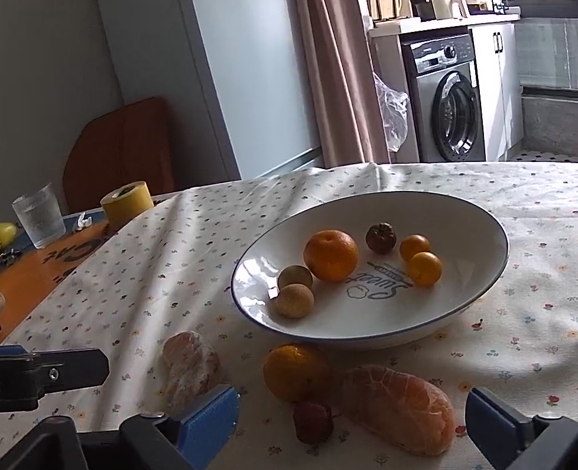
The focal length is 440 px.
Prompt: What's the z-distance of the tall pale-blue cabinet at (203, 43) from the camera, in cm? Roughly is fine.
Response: Approx. 104cm.

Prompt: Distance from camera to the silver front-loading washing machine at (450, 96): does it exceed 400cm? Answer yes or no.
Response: No.

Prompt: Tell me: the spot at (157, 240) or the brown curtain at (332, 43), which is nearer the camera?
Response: The spot at (157, 240).

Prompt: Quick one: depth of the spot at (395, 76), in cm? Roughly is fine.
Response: Approx. 162cm.

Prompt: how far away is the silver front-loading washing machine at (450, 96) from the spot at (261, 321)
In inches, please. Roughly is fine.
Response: Approx. 72in.

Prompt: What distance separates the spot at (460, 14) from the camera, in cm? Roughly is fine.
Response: Approx. 187cm.

